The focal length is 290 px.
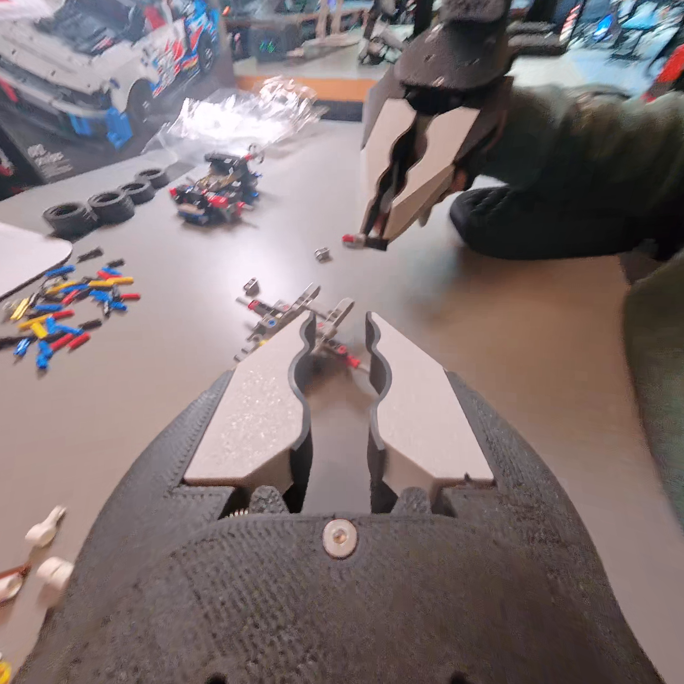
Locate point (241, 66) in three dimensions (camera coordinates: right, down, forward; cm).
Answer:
(-23.3, -64.1, 66.8)

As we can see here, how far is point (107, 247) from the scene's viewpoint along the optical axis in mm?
320

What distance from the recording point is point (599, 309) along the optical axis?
0.788ft

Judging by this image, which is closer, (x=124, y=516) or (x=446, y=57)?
(x=124, y=516)

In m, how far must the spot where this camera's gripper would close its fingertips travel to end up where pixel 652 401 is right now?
0.205

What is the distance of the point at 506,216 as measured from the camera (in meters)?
0.299

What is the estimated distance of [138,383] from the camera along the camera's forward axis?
206mm

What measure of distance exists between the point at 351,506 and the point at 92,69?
25.74 inches

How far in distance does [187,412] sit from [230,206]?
0.321 metres

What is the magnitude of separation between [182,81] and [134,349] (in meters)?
0.544

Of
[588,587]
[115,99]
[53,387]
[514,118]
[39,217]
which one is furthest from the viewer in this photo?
[115,99]

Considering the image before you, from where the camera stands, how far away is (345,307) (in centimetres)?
21.5

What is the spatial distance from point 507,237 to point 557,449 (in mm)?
202

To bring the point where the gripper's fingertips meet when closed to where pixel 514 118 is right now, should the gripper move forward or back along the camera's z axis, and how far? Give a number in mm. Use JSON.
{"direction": "forward", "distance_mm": 99}

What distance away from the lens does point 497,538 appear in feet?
0.176

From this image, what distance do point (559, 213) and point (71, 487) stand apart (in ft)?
1.519

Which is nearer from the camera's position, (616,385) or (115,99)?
(616,385)

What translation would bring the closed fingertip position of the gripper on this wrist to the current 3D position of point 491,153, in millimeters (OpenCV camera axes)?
(140, -162, 116)

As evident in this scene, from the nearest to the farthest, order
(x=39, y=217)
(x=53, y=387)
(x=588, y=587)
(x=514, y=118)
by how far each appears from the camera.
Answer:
1. (x=588, y=587)
2. (x=53, y=387)
3. (x=514, y=118)
4. (x=39, y=217)

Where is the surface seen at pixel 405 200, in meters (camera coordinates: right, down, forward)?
(0.040, -0.089, 0.181)

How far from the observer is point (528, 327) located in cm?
23.1

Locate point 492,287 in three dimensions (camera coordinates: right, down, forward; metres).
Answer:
(0.137, -0.049, 0.261)

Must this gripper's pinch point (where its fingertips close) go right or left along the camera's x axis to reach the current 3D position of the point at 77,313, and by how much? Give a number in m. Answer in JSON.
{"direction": "left", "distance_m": 0.234}

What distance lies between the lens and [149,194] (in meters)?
0.388

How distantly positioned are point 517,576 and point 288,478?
49mm

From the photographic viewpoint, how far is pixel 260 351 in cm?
10.3

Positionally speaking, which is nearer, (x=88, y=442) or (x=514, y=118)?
(x=88, y=442)
